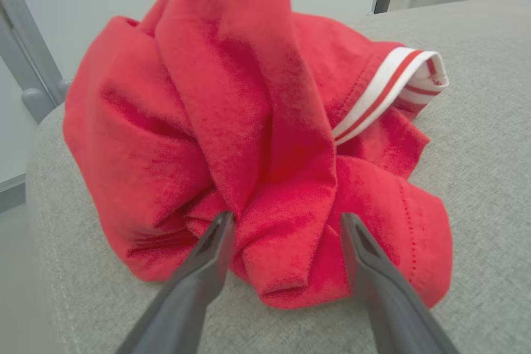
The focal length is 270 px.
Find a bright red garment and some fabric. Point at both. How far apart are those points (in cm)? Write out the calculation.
Bright red garment: at (241, 106), depth ~ 9.0 cm
Fabric: at (525, 161), depth ~ 15.5 cm
Difference across the image ~ 16.0 cm
Depth difference = 15.5 - 9.0 = 6.5 cm
Total distance = sqrt(difference across the image**2 + depth difference**2) = sqrt(16.0**2 + 6.5**2) = 17.3 cm
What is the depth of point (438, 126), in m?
0.177
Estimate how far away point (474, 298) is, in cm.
10.5
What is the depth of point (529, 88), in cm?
21.5
